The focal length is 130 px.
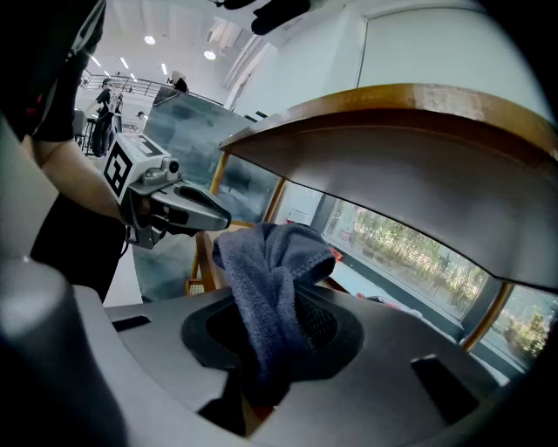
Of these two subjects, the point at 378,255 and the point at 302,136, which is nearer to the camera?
the point at 302,136

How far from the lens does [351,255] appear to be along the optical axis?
60.6cm

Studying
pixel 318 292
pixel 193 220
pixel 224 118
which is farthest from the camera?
pixel 224 118

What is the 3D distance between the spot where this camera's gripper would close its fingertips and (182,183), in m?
0.194

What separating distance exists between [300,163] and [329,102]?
13.8cm

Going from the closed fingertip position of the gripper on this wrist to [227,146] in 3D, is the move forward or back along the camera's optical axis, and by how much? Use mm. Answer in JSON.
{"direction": "forward", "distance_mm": 139}

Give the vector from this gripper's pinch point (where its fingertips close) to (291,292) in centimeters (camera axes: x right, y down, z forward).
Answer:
(1.7, 0.0, -1.8)

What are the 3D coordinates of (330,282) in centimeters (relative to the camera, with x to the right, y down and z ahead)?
(14.0, 16.4, 31.5)

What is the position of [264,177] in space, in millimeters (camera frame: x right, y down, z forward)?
(-50, -160, 482)

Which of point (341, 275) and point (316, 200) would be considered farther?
point (316, 200)

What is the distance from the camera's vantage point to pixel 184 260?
42.2 cm

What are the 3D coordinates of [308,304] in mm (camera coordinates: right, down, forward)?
(20, 56, 79)

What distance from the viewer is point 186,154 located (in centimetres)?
31.2

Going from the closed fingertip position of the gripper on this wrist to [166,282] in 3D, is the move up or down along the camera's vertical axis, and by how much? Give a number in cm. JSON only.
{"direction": "down", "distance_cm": 19.4}

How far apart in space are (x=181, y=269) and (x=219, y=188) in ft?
1.130

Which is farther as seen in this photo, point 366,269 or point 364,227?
point 364,227

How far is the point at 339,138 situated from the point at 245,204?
0.435 meters

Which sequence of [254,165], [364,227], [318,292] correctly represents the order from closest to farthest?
[318,292] < [254,165] < [364,227]

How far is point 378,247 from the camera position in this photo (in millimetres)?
580

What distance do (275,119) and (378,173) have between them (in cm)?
10.8

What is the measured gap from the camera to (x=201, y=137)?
316 millimetres

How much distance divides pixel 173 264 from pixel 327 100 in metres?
0.590

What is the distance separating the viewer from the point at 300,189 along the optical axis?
576 millimetres

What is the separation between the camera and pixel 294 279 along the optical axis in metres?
0.101

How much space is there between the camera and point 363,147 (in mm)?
76

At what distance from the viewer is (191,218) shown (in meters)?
0.145

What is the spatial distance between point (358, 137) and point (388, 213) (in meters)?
0.243
